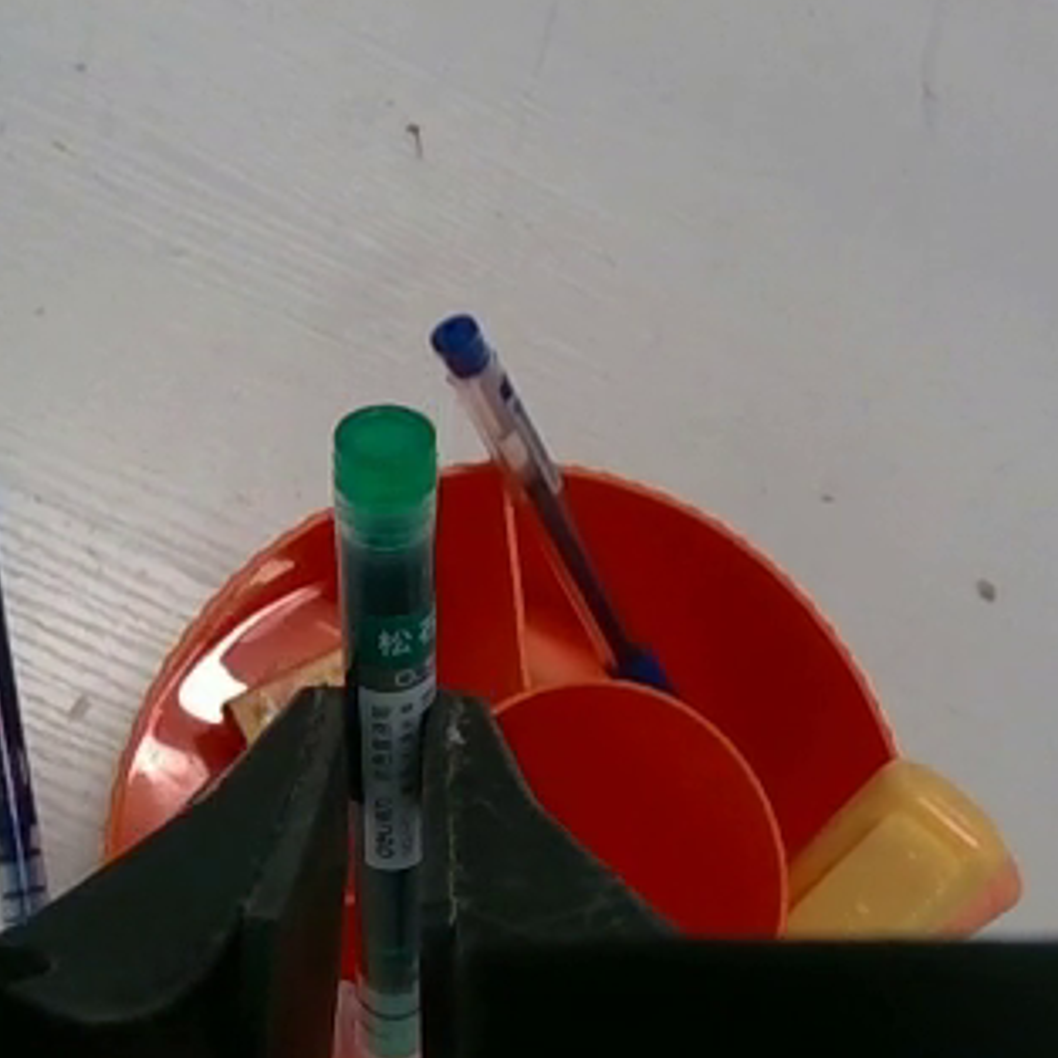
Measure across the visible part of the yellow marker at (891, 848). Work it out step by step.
Real span ~ 3.1 cm
Endpoints: (809, 848), (1008, 848)
Span in pixels = 1008 - 809 = 199 px
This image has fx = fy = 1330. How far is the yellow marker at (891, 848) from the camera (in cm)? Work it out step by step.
Depth = focal length * real span / span in pixels = 1330 * 3.1 / 199 = 20.7 cm
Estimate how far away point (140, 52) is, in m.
0.35
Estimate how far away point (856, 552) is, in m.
0.37
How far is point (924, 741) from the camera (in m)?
0.36
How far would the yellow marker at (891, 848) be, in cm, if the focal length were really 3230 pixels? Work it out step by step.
Depth = focal length * real span / span in pixels = 3230 * 3.1 / 199 = 50.3 cm
